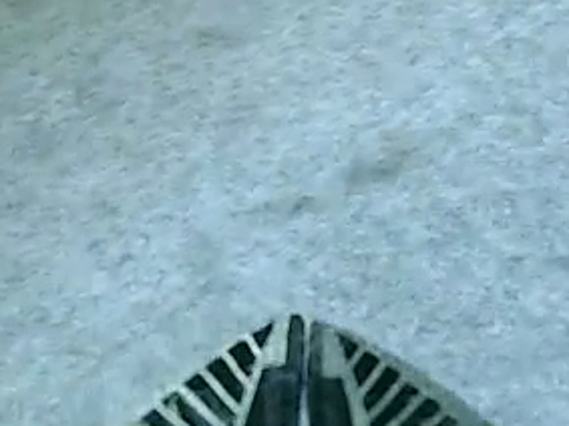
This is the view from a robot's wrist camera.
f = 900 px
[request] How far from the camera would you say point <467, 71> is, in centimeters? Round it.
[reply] 29
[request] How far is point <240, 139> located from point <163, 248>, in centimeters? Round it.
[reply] 5
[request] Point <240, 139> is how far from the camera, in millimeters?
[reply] 287
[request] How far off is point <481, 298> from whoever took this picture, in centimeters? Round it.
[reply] 23
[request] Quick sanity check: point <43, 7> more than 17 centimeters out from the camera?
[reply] Yes
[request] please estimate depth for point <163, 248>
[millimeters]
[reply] 258
